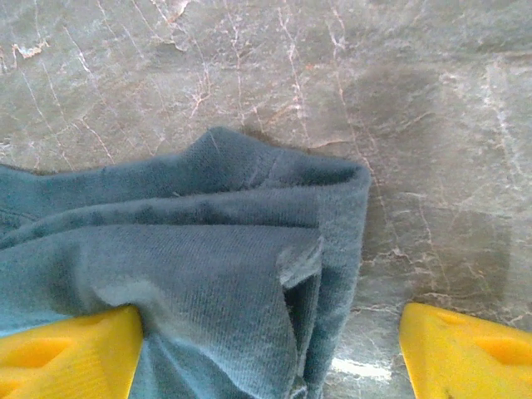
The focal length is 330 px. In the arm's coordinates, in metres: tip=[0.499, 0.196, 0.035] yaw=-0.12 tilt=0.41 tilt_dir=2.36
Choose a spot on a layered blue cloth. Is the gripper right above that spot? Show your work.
Layered blue cloth: at (207, 273)
Going straight down, the gripper lands at: (270, 319)
Offset right in the picture ≈ -0.009 m
Offset up in the picture ≈ 0.021 m
Picture right, in the arm's axes = (cos(yaw), sin(yaw)) = (cos(-0.12), sin(-0.12)) = (0.993, -0.120)
Picture up, in the arm's axes = (-sin(yaw), cos(yaw)) = (0.120, 0.993)
Move = offset right · picture right + offset up · picture up = -0.009 · (0.993, -0.120) + 0.021 · (0.120, 0.993) = (-0.006, 0.022) m
New position = tip + move = (0.499, 0.196) + (-0.006, 0.022) = (0.493, 0.218) m
Length of the move = √((-0.006)² + 0.022²) = 0.023 m
Lined up (within 0.02 m)? 0.023 ≥ 0.02, so no
